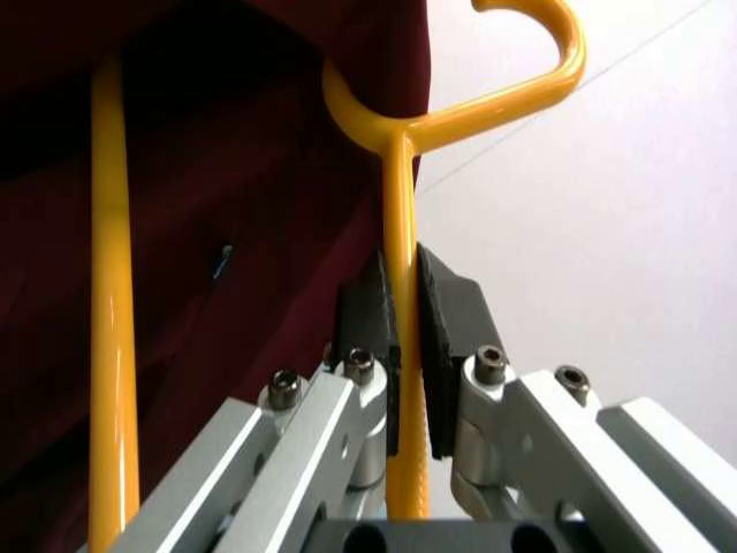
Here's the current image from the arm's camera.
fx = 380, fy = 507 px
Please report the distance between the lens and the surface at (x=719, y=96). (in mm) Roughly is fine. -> about 596 mm
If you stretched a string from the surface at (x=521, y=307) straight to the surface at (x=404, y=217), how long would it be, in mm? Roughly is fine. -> about 499 mm
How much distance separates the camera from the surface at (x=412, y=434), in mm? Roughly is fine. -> about 116 mm
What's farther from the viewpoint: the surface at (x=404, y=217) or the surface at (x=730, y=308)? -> the surface at (x=730, y=308)
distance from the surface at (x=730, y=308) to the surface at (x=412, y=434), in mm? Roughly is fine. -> about 647 mm
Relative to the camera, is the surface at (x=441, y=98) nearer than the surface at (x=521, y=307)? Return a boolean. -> false
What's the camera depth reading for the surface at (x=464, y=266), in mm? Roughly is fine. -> about 614 mm
